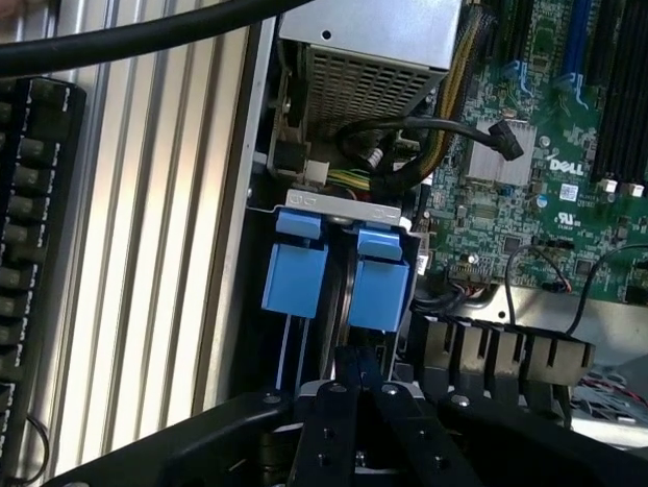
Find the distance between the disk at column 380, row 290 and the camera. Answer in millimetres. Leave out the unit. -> 160
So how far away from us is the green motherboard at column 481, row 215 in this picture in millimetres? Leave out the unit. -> 302
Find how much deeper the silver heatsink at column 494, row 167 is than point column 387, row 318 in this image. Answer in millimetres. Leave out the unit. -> 130
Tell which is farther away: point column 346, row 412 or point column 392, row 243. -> point column 392, row 243
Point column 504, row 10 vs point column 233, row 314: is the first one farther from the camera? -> Yes
